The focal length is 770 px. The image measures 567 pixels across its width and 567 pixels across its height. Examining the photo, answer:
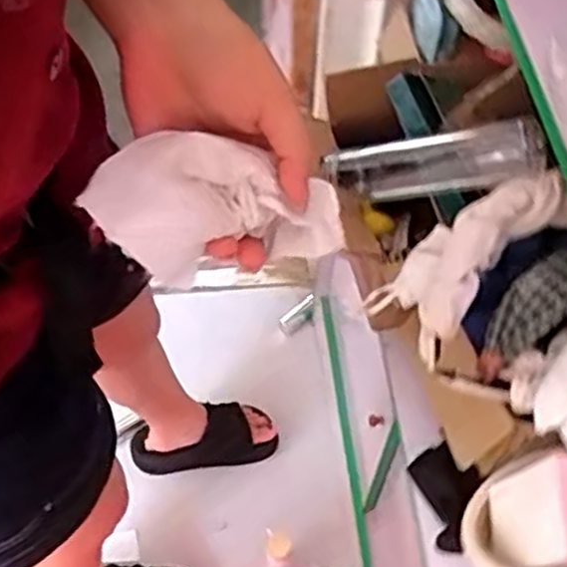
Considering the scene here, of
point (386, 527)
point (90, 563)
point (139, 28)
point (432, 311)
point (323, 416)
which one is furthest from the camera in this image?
point (323, 416)

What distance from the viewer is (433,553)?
0.653 meters

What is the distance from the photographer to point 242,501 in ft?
4.260

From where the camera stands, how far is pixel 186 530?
4.139 feet

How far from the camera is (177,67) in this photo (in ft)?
1.173

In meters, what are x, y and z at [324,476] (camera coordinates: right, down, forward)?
(0.070, 0.332, 1.310)

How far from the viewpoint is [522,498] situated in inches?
22.32

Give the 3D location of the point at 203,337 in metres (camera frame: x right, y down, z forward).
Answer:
(-0.150, 0.101, 1.429)

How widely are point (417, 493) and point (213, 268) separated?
86.7 centimetres

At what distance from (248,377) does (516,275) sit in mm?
841

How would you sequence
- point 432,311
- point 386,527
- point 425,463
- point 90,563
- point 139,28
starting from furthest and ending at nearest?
point 386,527
point 90,563
point 425,463
point 432,311
point 139,28

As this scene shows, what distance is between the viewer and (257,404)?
138.8cm

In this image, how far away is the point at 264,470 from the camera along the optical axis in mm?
1333

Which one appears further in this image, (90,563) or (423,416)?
(90,563)

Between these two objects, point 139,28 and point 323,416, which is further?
point 323,416

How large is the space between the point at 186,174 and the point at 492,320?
32.6cm

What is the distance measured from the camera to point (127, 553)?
1211 millimetres

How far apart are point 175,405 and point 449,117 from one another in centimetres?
63.0

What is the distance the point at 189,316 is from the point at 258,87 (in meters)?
1.106

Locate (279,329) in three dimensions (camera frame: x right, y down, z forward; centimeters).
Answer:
(-0.8, 8.7, 144.2)

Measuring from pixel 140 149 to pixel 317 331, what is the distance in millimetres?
1088

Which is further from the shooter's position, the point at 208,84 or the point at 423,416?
the point at 423,416

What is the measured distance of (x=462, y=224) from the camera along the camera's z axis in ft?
1.909
